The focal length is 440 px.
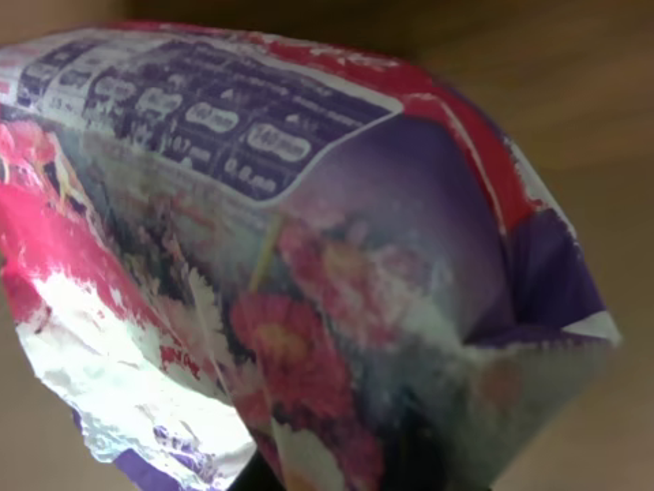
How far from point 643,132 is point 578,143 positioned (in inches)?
0.98

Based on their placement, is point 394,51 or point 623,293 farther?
point 623,293

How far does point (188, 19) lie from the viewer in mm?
151

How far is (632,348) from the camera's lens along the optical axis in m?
0.20

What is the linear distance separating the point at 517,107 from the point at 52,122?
14.6 cm

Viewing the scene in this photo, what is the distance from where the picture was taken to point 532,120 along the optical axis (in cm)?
16.2

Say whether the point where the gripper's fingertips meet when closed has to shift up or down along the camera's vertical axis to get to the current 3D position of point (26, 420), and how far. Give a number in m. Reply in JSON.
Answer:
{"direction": "down", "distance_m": 0.053}

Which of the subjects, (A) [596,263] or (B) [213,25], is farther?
(A) [596,263]

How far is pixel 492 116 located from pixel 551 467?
191mm

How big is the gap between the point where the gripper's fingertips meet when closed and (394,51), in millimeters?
120

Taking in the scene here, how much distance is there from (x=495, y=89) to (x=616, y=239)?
84 millimetres

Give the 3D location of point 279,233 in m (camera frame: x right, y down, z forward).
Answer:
(-0.007, -0.002, 0.067)

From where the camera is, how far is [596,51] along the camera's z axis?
0.15 meters

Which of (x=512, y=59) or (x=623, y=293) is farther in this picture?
(x=623, y=293)

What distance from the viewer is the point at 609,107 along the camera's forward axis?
159mm

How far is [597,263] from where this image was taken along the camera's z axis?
184 millimetres

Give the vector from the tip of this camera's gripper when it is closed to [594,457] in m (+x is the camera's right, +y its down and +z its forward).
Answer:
(0.140, 0.078, 0.134)

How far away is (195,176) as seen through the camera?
0.07 meters

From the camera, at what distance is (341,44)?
0.15m

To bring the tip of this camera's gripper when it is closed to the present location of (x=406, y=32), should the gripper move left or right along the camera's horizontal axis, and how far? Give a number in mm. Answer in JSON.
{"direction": "right", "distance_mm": 25}

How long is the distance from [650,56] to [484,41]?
0.199ft

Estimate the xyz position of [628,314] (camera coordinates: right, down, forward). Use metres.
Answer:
(0.136, 0.031, 0.194)

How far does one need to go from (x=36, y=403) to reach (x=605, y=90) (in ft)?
0.93

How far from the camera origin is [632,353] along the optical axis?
20.3 cm

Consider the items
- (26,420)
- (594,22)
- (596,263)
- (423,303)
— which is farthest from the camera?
(26,420)

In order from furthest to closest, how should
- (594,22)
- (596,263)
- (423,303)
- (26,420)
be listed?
(26,420)
(596,263)
(594,22)
(423,303)

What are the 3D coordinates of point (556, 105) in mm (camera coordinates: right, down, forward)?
(85, -52, 160)
